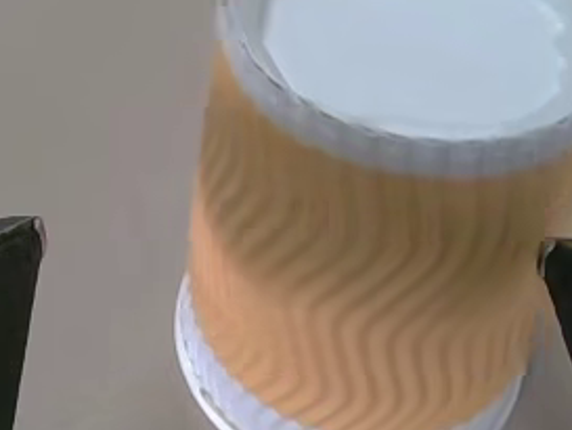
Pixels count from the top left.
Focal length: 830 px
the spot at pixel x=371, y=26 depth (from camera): 106 millimetres
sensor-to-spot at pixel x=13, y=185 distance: 182 millimetres
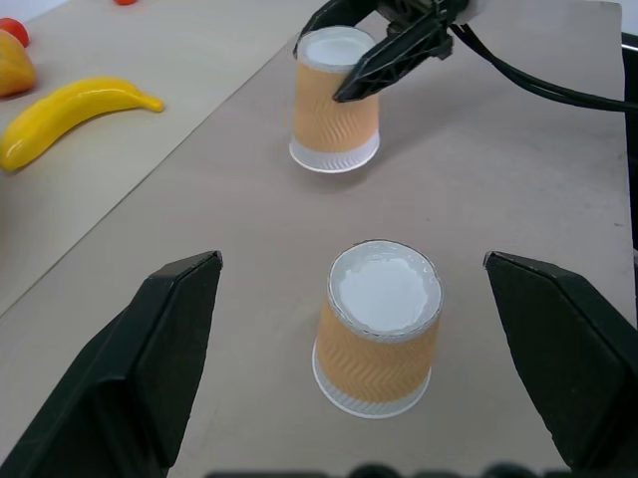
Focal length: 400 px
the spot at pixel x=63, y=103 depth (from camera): 378 millimetres
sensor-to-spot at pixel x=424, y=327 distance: 161 millimetres
